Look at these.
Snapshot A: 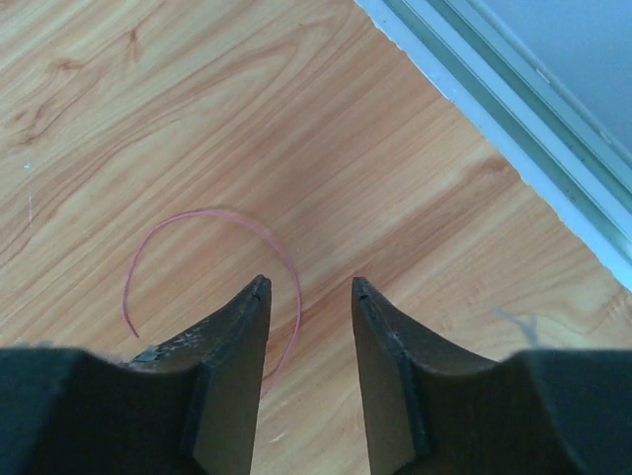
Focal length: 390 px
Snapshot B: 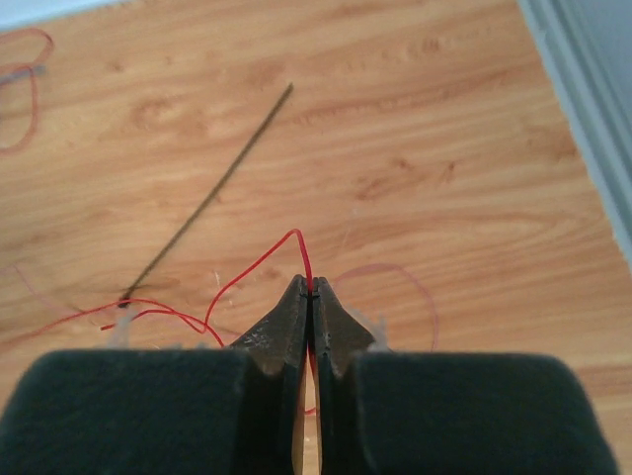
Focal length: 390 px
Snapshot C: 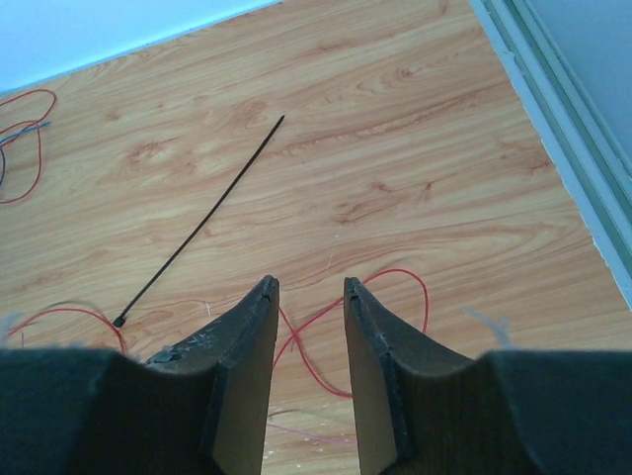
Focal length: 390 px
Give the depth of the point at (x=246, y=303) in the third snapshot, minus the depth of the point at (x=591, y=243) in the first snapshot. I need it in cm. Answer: -6.2
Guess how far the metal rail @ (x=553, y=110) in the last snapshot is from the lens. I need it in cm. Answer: 34.7
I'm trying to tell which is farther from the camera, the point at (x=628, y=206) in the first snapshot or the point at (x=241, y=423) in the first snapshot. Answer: point at (x=628, y=206) in the first snapshot
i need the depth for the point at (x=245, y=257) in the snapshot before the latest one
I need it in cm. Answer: 31.8
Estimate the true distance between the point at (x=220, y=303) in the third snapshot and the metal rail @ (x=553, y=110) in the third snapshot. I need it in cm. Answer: 34.4
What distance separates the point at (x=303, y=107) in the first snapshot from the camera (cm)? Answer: 19.2
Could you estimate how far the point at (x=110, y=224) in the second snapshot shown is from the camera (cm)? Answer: 34.4
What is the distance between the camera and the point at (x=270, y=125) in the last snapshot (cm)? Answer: 38.0
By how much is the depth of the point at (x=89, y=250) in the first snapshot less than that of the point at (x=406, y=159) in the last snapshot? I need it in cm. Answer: 14.8
